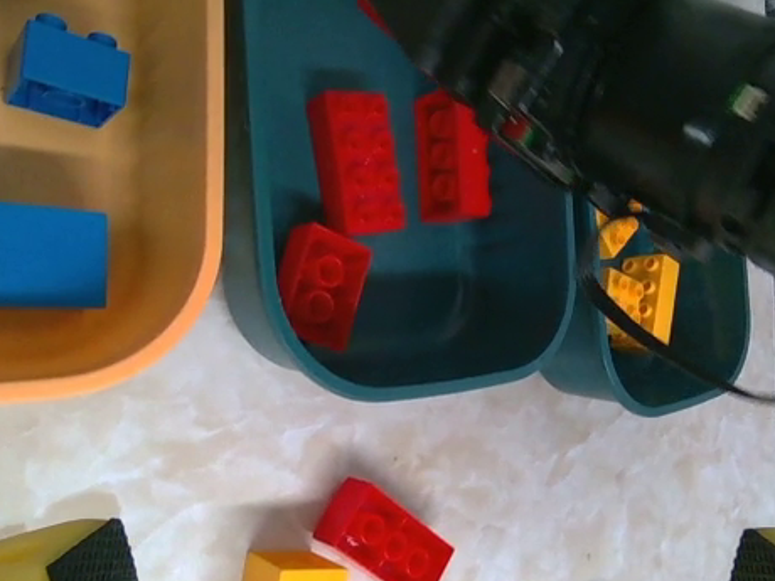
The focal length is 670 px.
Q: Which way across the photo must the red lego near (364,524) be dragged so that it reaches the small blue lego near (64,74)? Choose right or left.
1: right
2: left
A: 2: left
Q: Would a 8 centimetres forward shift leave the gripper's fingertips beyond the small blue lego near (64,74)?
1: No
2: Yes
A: 1: No
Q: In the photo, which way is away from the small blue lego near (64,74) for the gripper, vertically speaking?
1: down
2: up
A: 1: down
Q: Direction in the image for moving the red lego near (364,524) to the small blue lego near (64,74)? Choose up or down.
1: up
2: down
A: 1: up
